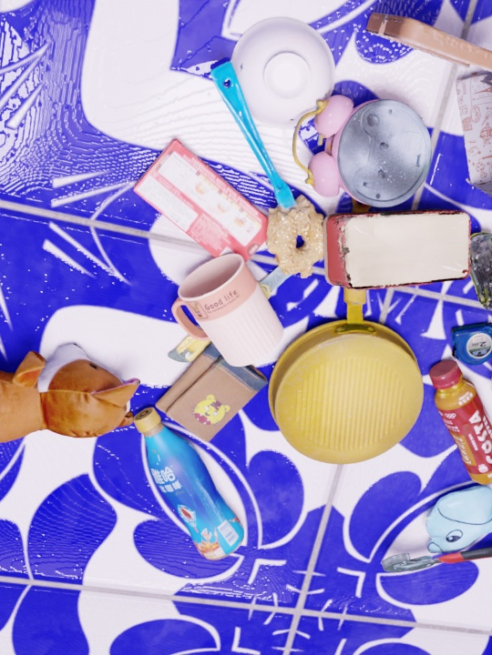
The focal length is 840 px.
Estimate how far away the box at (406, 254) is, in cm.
96.1
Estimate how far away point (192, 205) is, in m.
0.950
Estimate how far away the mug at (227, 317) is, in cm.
97.0
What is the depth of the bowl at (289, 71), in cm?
90.7
